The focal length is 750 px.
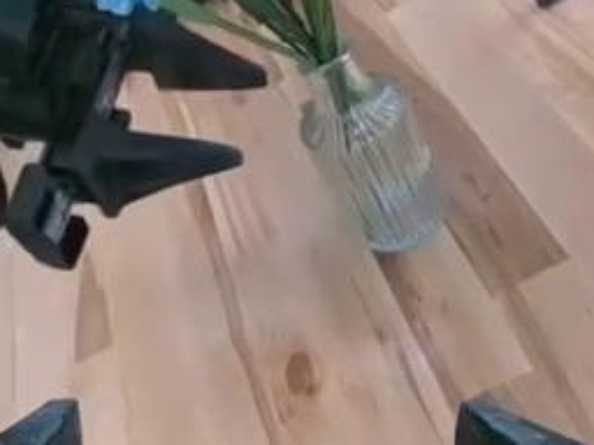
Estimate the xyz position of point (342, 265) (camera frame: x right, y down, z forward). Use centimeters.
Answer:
(2.6, 2.7, 46.2)

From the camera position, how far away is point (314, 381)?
1.365 ft

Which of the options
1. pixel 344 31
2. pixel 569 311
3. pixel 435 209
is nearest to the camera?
pixel 569 311

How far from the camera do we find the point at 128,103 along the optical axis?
0.69 meters

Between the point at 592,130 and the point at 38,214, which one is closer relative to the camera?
the point at 38,214

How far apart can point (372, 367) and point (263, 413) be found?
6.6 cm

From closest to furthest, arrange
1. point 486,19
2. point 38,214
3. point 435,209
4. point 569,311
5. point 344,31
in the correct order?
point 38,214 → point 569,311 → point 435,209 → point 486,19 → point 344,31

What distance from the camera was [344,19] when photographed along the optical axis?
0.62 meters

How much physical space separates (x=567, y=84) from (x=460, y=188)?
9.1cm

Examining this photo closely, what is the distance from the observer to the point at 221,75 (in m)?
0.39

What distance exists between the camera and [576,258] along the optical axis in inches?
15.87

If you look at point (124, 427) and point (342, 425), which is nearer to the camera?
point (342, 425)

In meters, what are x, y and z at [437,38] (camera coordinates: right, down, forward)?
(0.096, -0.128, 0.560)

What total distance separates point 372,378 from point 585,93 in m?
0.21

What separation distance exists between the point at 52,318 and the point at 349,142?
27.8 cm

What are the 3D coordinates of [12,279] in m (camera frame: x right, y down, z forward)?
(-0.233, 0.046, 0.592)

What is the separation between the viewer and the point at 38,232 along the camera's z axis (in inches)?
13.49

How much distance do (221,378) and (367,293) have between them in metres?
0.10

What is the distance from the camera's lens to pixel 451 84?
0.52 meters

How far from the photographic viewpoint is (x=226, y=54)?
38.9 centimetres

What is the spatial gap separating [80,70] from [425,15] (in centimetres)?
29.7

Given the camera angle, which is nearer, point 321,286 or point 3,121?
point 3,121

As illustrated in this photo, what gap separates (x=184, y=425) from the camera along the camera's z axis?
0.43m
